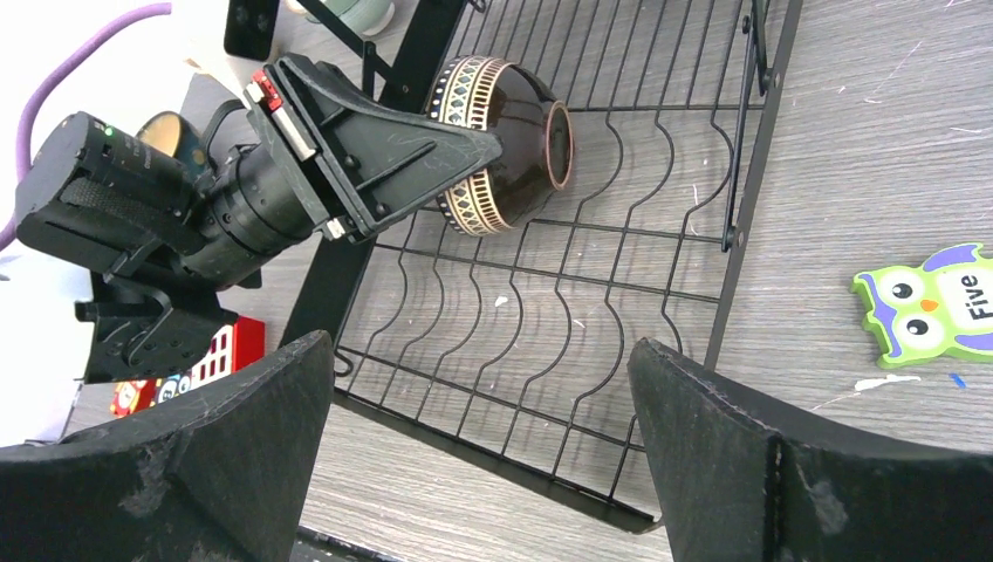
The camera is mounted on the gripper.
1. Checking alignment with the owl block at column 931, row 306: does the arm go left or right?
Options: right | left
right
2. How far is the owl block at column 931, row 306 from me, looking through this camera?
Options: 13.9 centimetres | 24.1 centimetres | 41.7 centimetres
24.1 centimetres
